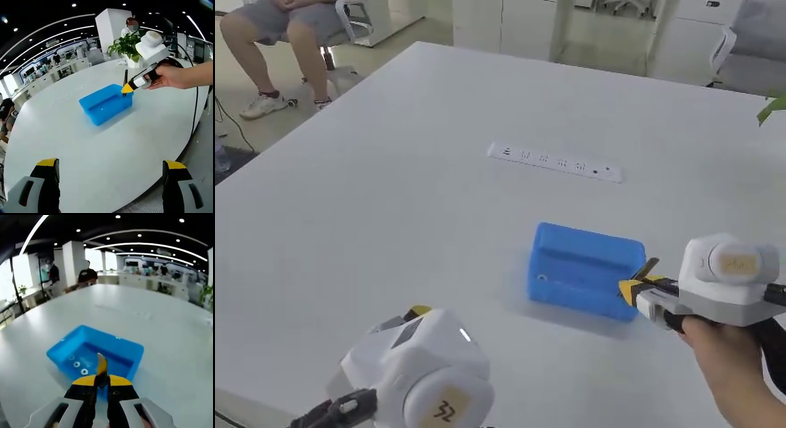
Q1. Would you say the open blue rectangular plastic container near column 62, row 353 is behind point column 158, row 327, depth-wise, from the camera's view?
A1. No

Q2. Work out how far point column 32, row 280 is from the camera's viewpoint. (in metres) Digits only.
A2. 2.849

Q3. For point column 69, row 261 and point column 81, row 337, whose distance to the camera is larger?
A3. point column 69, row 261

Q4. Find the distance between point column 124, row 363 and the camera. (in metres) Digits only.
A4. 0.203

Q5. what is distance between the open blue rectangular plastic container near column 62, row 353 and point column 158, row 327
(in metres) Digits only.
A5. 0.328

Q6. please estimate depth for point column 108, row 343
(in metres) Digits only.
A6. 0.221

Q7. From point column 164, row 388, how far is point column 81, row 337? (in metres) Digits only.
A7. 0.243

